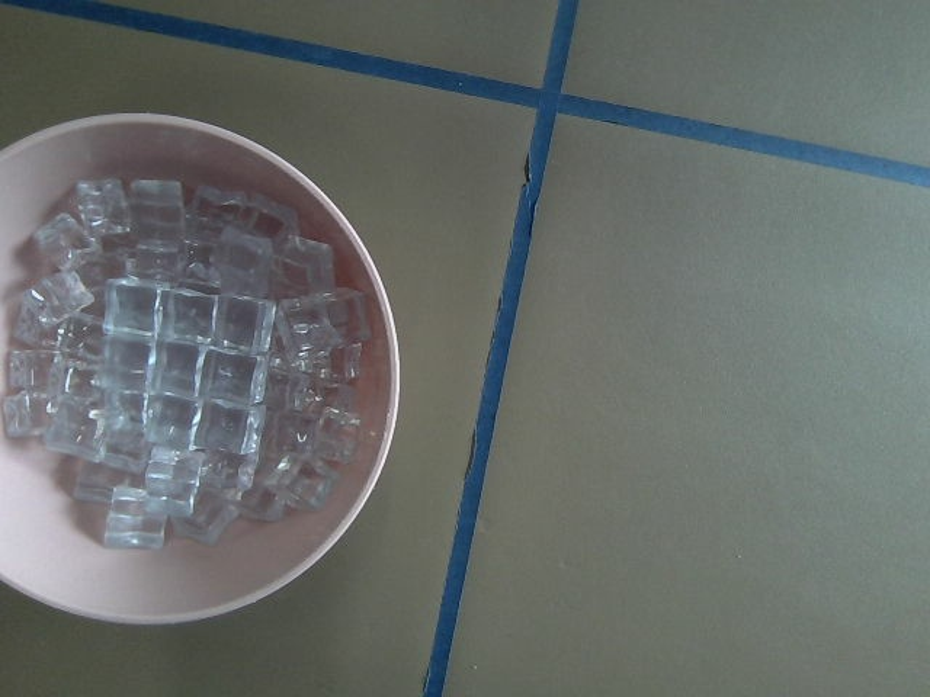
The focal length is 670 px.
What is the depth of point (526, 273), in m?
0.36
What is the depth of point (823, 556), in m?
0.37
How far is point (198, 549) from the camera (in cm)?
31.3
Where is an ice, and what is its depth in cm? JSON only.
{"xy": [137, 519], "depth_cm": 31.1}
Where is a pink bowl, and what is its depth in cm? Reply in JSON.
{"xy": [53, 558], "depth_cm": 28.7}
